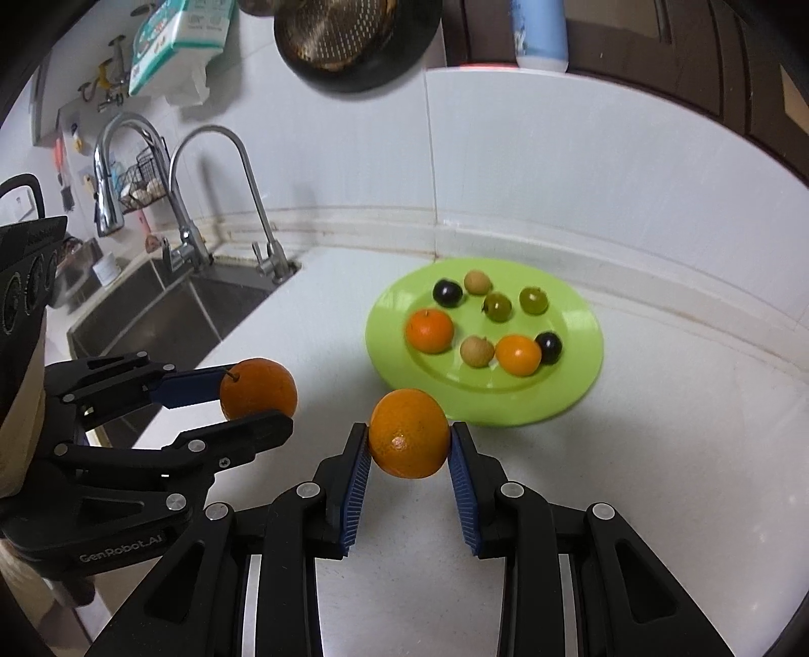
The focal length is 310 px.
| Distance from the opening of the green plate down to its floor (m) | 0.016 metres |
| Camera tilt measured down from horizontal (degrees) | 41° |
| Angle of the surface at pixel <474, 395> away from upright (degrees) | 70° |
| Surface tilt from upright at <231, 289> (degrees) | 89° |
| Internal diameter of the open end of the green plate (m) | 0.198 metres |
